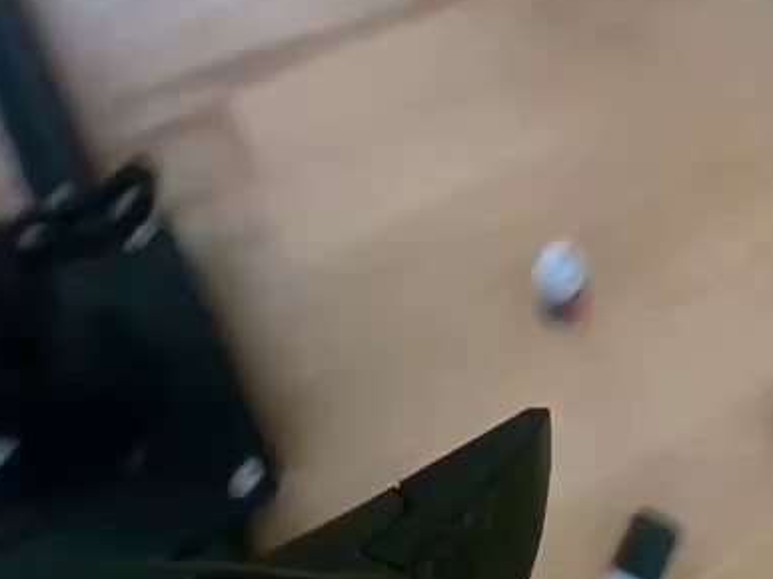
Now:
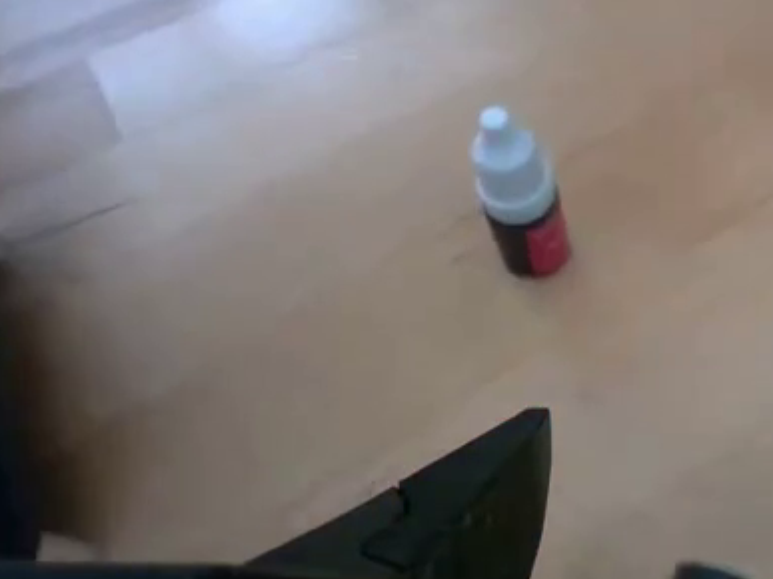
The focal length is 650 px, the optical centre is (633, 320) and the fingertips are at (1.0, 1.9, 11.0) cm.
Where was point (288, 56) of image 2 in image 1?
[389, 119]
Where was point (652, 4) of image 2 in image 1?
[656, 113]
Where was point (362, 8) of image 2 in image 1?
[443, 84]
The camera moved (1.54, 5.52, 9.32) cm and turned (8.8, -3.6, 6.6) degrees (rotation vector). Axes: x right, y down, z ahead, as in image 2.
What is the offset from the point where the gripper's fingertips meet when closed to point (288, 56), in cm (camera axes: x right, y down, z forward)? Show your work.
In image 1: (389, 119)
Lens distortion: small
Corrected for the turn = (389, 119) rotated by (-8.8, 3.6, -6.6) degrees = (427, 252)
Disparity in y = 252 - 56 = 196 px
Pixels from centre = 252 - 320 = -68 px
Depth = (focal length × move down - pixels from centre × move ahead) / disparity = (650 × 5.52 - (-68) × 9.32) / 196 = (3588 - (-633.76)) / 196 = 4221.76 / 196 = 21.5 cm
Right of the camera = (x - centre x) × depth / focal length = (288 - 633) × 21.5 / 650 = -11.4 cm
Down from the camera = (y - centre y) × depth / focal length = (56 - 320) × 21.5 / 650 = -8.7 cm
Offset = (right, down, depth) - fingertips = (-11.4, -8.7, 21.5) - (1.0, 1.9, 11.0) = (-12.4, -10.6, 10.5) cm
Between the fingers? no
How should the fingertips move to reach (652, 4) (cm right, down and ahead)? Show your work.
In image 1: (656, 113)
Lens distortion: small
Corrected for the turn = (656, 113) rotated by (-8.8, 3.6, -6.6) degrees = (678, 214)
Disparity in y = 214 - 4 = 210 px
Pixels from centre = 214 - 320 = -106 px
Depth = (focal length × move down - pixels from centre × move ahead) / disparity = (650 × 5.52 - (-106) × 9.32) / 210 = (3588 - (-987.92)) / 210 = 4575.92 / 210 = 21.8 cm
Right of the camera = (x - centre x) × depth / focal length = (652 - 633) × 21.8 / 650 = 0.6 cm
Down from the camera = (y - centre y) × depth / focal length = (4 - 320) × 21.8 / 650 = -10.6 cm
Offset = (right, down, depth) - fingertips = (0.6, -10.6, 21.8) - (1.0, 1.9, 11.0) = (-0.4, -12.5, 10.8) cm
Between the fingers? no
